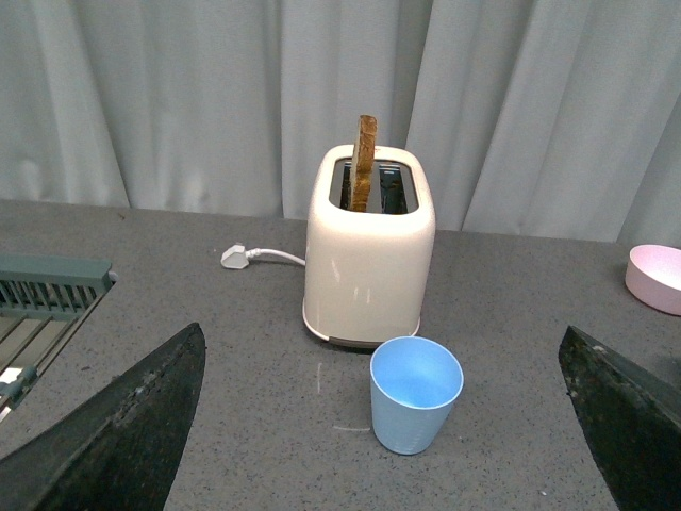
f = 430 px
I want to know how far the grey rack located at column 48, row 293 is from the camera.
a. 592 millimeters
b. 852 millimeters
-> a
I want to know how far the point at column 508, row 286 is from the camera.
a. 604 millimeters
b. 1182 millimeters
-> a
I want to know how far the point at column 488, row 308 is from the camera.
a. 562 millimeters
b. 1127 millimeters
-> a
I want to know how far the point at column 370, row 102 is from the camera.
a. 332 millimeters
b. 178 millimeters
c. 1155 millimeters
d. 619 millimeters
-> d
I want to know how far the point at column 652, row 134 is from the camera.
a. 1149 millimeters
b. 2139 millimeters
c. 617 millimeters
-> c
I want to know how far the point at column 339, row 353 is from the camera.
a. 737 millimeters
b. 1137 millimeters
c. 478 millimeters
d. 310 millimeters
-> c
